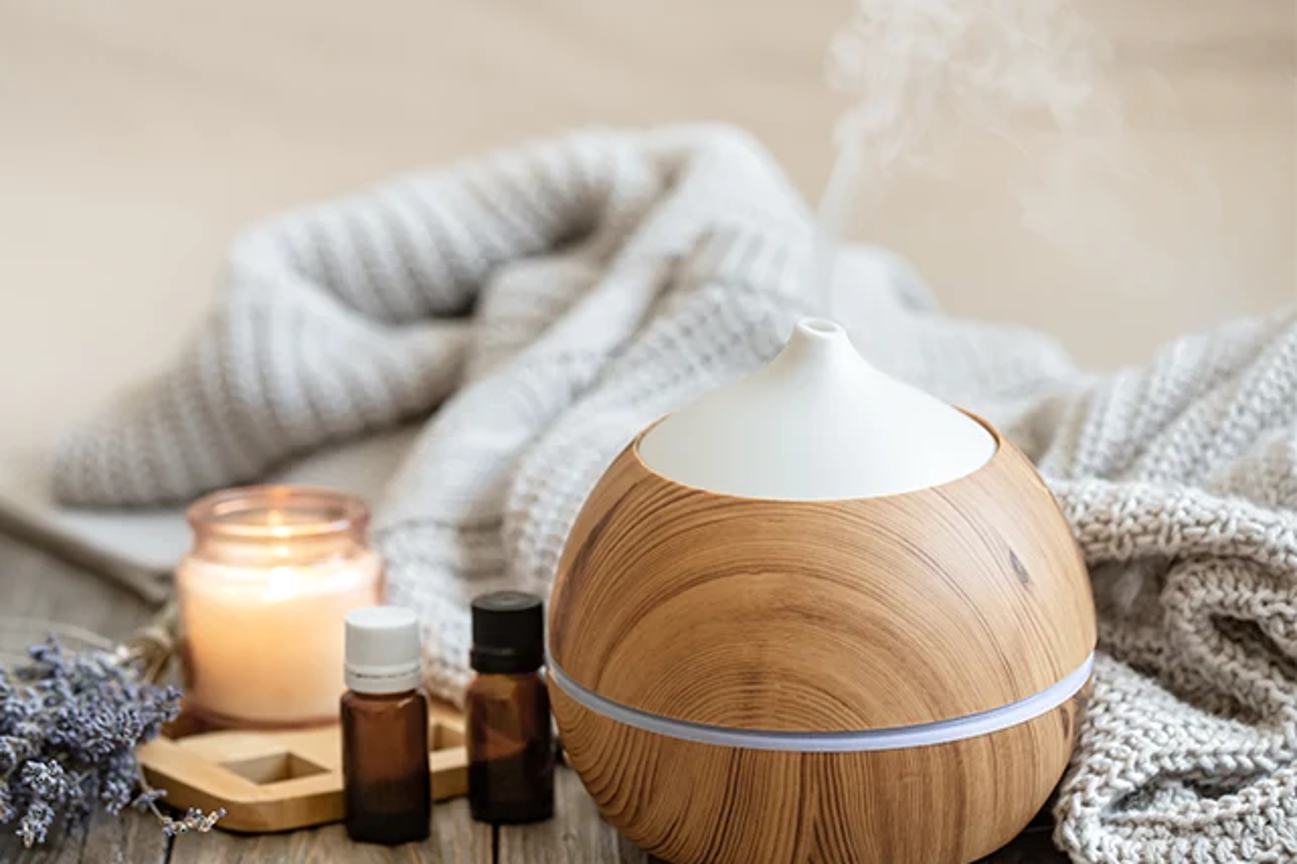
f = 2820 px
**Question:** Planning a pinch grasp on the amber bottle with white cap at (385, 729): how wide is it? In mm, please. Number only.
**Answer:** 26

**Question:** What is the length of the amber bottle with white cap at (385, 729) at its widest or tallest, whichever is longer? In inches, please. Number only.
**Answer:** 2.9

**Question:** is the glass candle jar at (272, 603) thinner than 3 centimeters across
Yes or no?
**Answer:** No

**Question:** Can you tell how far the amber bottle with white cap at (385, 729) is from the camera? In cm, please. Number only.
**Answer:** 88.7

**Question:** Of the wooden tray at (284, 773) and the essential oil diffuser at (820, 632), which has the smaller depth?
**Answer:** essential oil diffuser

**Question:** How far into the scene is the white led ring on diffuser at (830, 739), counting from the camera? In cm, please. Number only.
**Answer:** 79.7

